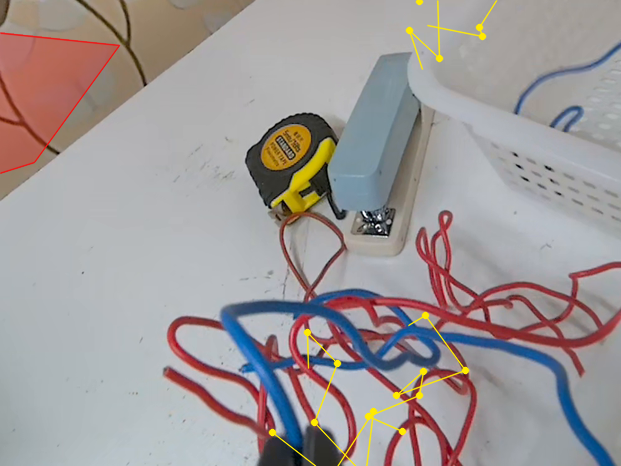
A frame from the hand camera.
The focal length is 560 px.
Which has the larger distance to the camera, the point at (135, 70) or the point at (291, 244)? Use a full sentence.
Of the pair the point at (135, 70) and the point at (291, 244), the one farther out is the point at (135, 70).
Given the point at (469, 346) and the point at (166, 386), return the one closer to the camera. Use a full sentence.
Of the point at (469, 346) and the point at (166, 386), nearest the camera position is the point at (469, 346).
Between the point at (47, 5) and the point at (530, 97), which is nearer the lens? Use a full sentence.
Comparing the point at (530, 97) and the point at (47, 5), the smaller distance from the camera belongs to the point at (530, 97).
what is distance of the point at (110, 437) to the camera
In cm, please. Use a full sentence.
The camera is separated from the point at (110, 437) by 36.9 cm.
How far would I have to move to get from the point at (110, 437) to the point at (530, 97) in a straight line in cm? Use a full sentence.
The segment joining the point at (110, 437) and the point at (530, 97) has a length of 33.6 cm.
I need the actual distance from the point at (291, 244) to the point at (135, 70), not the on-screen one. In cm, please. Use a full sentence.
The estimated distance from the point at (135, 70) to the point at (291, 244) is 38.0 cm.
